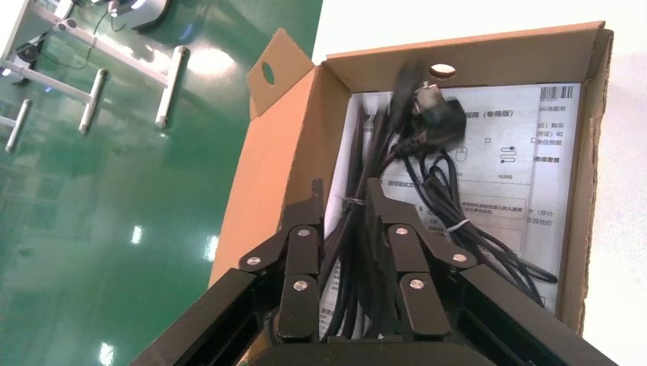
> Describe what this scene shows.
A black gripper reaches over an open cardboard box that holds bundled black cables on top of printed paper. The box rests on a white surface. A glossy floor and some metal legs of furniture or equipment are visible to the left.
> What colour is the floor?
The floor is a shiny green.
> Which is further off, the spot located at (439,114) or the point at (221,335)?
the spot located at (439,114)
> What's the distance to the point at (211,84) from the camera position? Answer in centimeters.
181.2 cm
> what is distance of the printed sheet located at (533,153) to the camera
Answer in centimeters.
21.9 cm
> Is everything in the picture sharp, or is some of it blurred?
Some of it is blurred, mainly near the top of the cables.
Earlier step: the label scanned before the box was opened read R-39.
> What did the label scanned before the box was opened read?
It read R-39.
